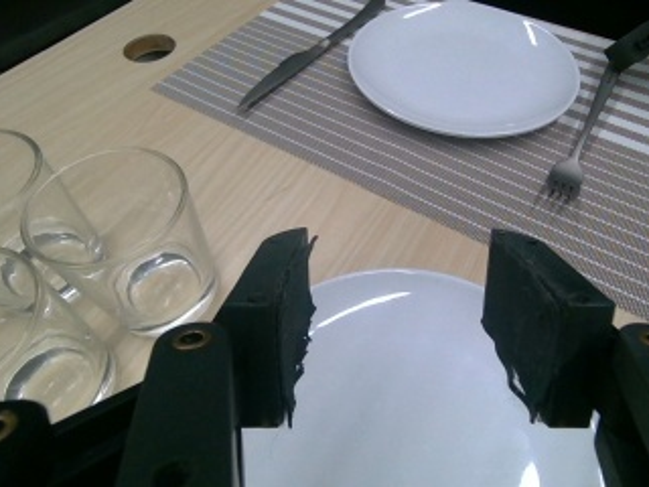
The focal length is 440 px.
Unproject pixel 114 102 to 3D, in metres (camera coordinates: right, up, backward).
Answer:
(-0.181, 0.122, -0.396)

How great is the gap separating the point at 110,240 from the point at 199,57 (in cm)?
22.7

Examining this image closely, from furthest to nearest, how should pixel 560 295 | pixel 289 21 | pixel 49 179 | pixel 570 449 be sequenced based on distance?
pixel 289 21, pixel 49 179, pixel 570 449, pixel 560 295

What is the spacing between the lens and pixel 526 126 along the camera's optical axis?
0.331 m

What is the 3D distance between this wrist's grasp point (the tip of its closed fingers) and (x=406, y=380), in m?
0.143

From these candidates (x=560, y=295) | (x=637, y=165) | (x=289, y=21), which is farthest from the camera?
(x=289, y=21)

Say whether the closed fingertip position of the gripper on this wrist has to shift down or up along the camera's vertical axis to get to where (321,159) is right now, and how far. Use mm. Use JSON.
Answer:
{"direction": "up", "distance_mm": 72}

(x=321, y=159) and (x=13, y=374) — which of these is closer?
(x=13, y=374)

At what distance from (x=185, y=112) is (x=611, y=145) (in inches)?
13.92

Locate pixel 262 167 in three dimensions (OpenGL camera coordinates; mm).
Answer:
(-46, 58, -341)

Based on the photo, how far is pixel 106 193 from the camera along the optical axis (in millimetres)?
254

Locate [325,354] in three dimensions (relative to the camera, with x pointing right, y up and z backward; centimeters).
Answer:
(0.1, -6.1, -24.3)

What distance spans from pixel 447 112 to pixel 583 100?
129 mm

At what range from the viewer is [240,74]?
0.412 metres

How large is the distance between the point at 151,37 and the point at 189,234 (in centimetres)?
32.8

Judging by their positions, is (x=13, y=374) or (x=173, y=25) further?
(x=173, y=25)

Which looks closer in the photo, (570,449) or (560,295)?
(560,295)

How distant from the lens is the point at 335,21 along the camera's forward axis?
459 millimetres

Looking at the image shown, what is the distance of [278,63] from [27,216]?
269mm

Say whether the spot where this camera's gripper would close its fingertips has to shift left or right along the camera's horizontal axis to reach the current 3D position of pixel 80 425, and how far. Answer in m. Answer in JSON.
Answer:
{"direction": "left", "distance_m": 0.054}

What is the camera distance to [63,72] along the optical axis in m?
0.428

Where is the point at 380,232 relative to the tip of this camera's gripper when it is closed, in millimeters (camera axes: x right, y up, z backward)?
(19, 15, -187)

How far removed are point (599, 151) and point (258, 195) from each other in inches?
10.61

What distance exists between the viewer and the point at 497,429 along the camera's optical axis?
218 mm

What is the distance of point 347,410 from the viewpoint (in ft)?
0.751

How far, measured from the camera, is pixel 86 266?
19.8cm

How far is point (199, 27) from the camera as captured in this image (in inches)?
18.20
